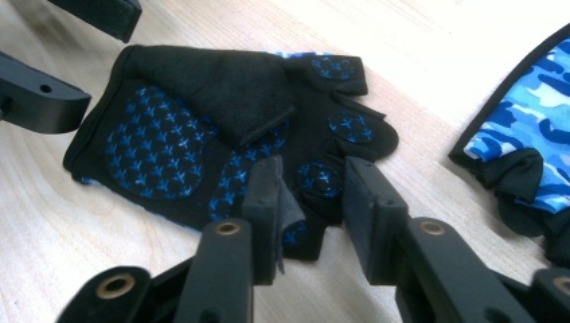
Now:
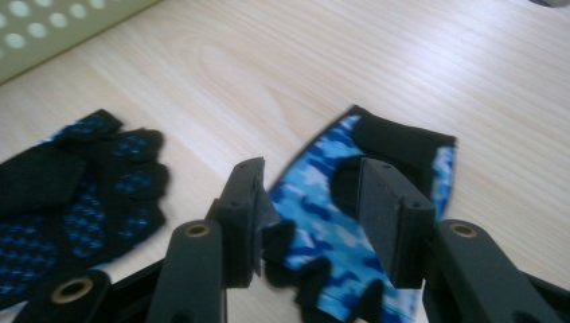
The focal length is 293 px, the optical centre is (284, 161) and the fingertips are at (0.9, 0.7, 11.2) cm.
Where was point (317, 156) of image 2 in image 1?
[551, 72]
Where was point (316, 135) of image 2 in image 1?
[544, 47]
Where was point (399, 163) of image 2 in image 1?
out of view
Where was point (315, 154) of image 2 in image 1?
[548, 69]
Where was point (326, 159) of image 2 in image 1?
[565, 75]
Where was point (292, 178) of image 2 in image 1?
[520, 98]
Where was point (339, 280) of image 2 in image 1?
out of view
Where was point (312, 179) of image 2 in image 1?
[552, 100]
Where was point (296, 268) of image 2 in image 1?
[558, 210]
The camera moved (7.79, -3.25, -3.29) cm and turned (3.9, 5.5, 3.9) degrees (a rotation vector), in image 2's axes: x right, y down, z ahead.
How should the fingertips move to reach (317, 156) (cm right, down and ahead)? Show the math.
Same point in image 1: (551, 72)
Lens distortion: small
Corrected for the turn = (551, 72) rotated by (-3.9, -5.5, -3.9) degrees = (494, 84)
Disparity in x = 494 - 317 = 177 px
Pixels from centre = 494 - 284 = 210 px
Depth = (focal length × move right - pixels from centre × move ahead) / disparity = (293 × 7.79 - 210 × (-3.29)) / 177 = (2282.47 - (-690.9)) / 177 = 2973.37 / 177 = 16.8 cm
Right of the camera = (x - centre x) × depth / focal length = (317 - 284) × 16.8 / 293 = 1.9 cm
Down from the camera = (y - centre y) × depth / focal length = (156 - 161) × 16.8 / 293 = -0.3 cm
Offset = (right, down, depth) - fingertips = (1.9, -0.3, 16.8) - (0.9, 0.7, 11.2) = (1.0, -1.0, 5.6) cm
Would the fingertips close on that exact spot? no
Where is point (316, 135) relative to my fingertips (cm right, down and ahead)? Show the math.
Same point in image 1: (544, 47)
Lens distortion: small
Corrected for the turn = (544, 47) rotated by (-3.9, -5.5, -3.9) degrees = (486, 62)
Disparity in x = 486 - 316 = 170 px
Pixels from centre = 486 - 284 = 202 px
Depth = (focal length × move right - pixels from centre × move ahead) / disparity = (293 × 7.79 - 202 × (-3.29)) / 170 = (2282.47 - (-664.58)) / 170 = 2947.05 / 170 = 17.3 cm
Right of the camera = (x - centre x) × depth / focal length = (316 - 284) × 17.3 / 293 = 1.9 cm
Down from the camera = (y - centre y) × depth / focal length = (135 - 161) × 17.3 / 293 = -1.5 cm
Offset = (right, down, depth) - fingertips = (1.9, -1.5, 17.3) - (0.9, 0.7, 11.2) = (1.0, -2.2, 6.1) cm
Would the fingertips close on that exact spot? no
